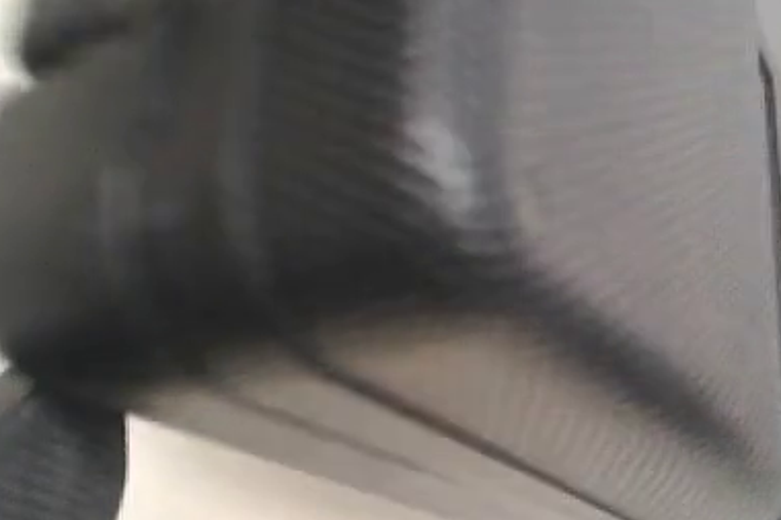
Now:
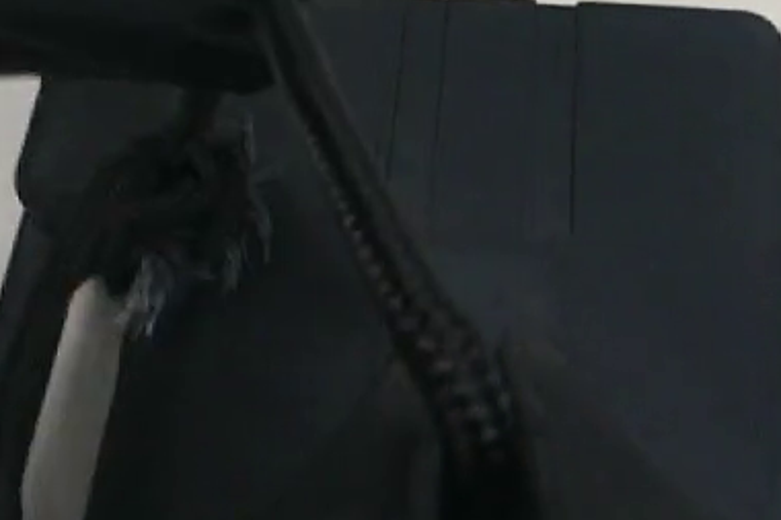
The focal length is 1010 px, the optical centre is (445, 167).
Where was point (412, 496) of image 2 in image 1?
on the gripper
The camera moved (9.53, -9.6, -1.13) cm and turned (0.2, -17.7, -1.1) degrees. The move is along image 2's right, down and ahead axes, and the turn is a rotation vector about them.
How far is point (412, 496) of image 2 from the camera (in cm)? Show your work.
Match in image 1: it moves with the camera, so can't triangulate
Estimated depth ≈ 7.9 cm
